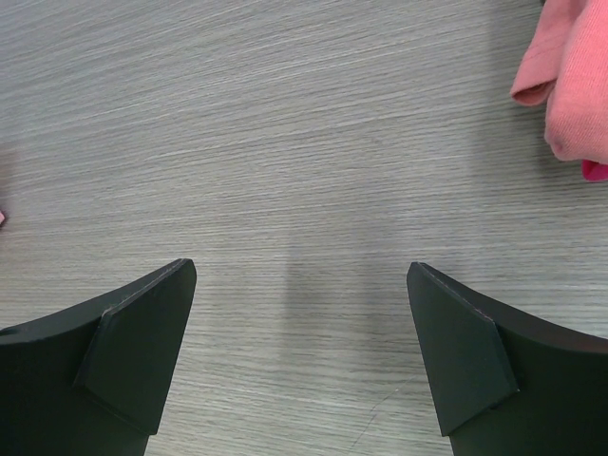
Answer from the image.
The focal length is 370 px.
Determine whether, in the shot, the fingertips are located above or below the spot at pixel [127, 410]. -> above
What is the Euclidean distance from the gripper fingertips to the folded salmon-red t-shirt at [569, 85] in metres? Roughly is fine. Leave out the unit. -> 0.11
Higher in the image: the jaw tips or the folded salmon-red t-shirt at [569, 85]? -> the folded salmon-red t-shirt at [569, 85]
